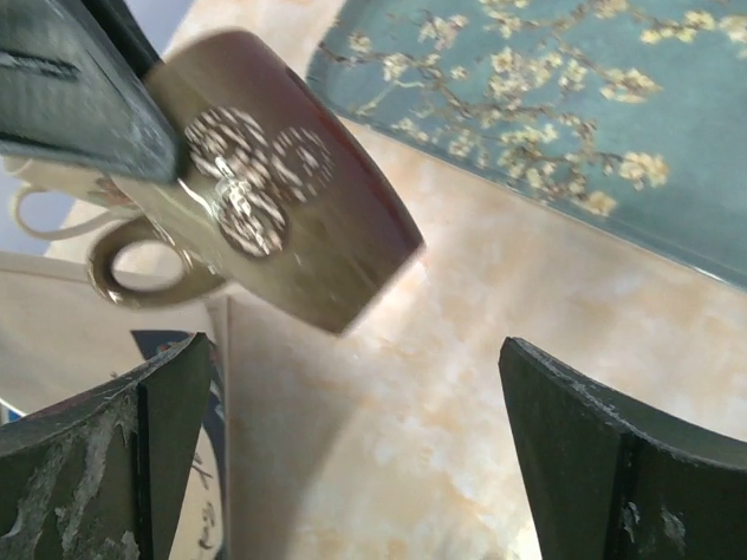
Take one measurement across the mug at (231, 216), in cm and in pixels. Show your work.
Actual span: about 8.3 cm
Edge pixels: (143, 308), (331, 114)
Span in the image = sqrt((331 - 143)^2 + (308 - 114)^2) = 270 px
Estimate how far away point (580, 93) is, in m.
0.310
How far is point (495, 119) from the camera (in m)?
0.339
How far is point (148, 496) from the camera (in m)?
0.105
